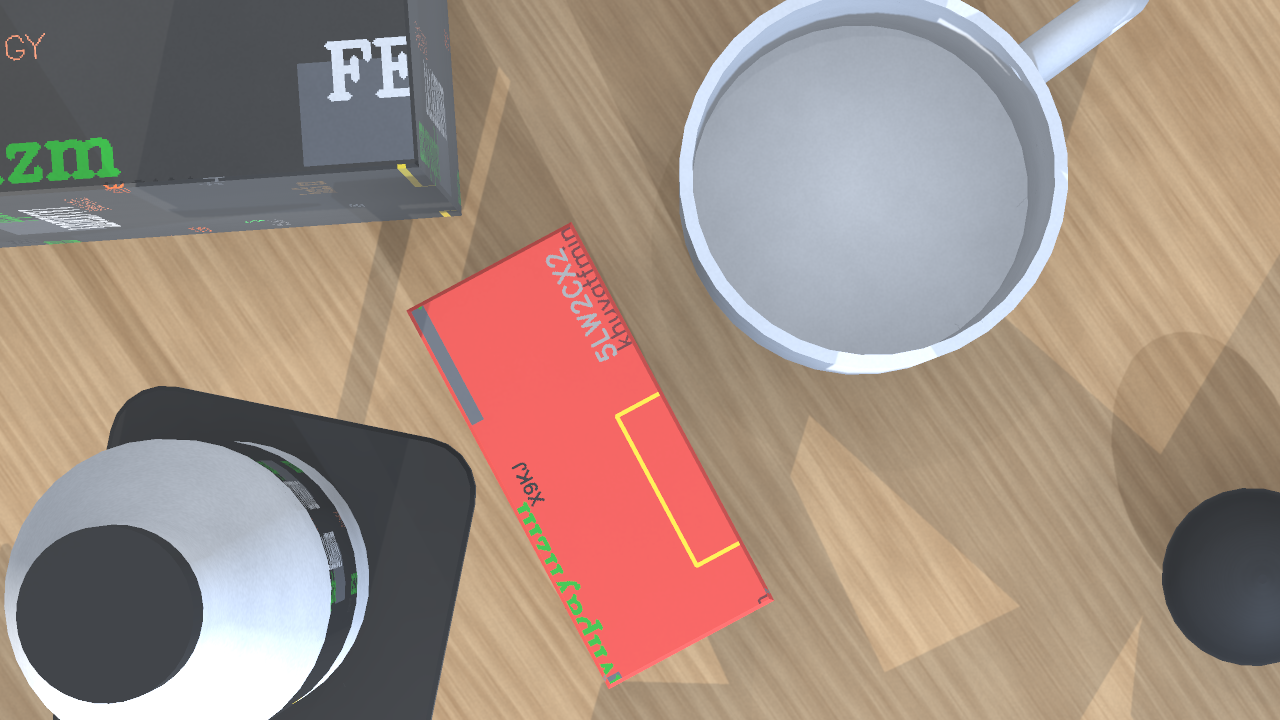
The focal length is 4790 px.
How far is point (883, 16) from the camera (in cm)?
114.4
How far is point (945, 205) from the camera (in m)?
1.171
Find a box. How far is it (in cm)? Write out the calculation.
Pixel: (590, 455)
Edge pixels: (488, 266), (691, 644)
Apparent size = √((691 - 488)² + (644 - 266)²) = 429 px
Physical size ≈ 8.9 cm
Depth = focal length × physical size / apparent size = 4790 × 8.9 / 429 = 99.4 cm
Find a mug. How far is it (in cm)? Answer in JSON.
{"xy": [879, 174], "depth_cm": 117.1}
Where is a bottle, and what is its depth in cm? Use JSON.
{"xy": [185, 583], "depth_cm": 80.9}
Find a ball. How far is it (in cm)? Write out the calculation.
Pixel: (1228, 576)
Edge pixels: (1221, 493), (1221, 659)
Apparent size = 659 - 493 = 166 px
Physical size ≈ 4.0 cm
Depth = focal length × physical size / apparent size = 4790 × 4.0 / 166 = 115.4 cm
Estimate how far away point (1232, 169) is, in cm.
117.4
